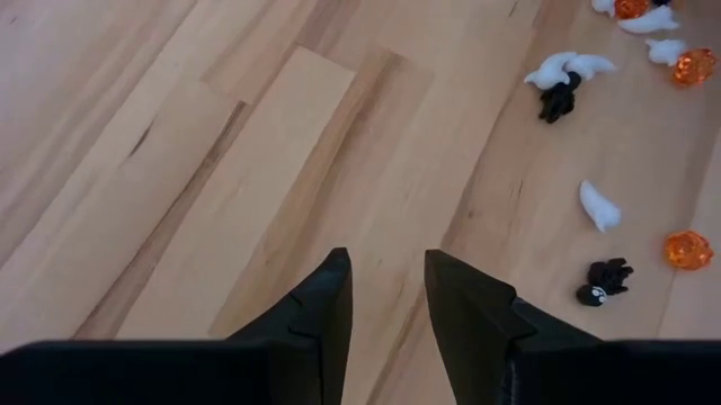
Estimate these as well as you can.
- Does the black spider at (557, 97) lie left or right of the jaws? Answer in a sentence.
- To bring the tool in line with the black spider at (557, 97), nudge it right.
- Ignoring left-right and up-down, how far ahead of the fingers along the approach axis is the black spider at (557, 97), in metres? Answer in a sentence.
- To be level with the black spider at (557, 97), the gripper must still advance 0.141 metres.
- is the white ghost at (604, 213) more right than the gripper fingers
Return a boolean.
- true
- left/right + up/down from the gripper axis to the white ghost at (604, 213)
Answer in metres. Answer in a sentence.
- To line the gripper up with the white ghost at (604, 213) in its own frame, it should move 0.133 metres to the right and 0.023 metres down.
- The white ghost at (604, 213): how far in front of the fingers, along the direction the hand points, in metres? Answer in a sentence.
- The along-axis distance from the fingertips to the white ghost at (604, 213) works out to 0.105 metres.
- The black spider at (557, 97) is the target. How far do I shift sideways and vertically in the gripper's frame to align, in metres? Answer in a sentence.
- Aligning the claw with the black spider at (557, 97) in the gripper's own frame takes 0.111 metres to the right and 0.042 metres up.
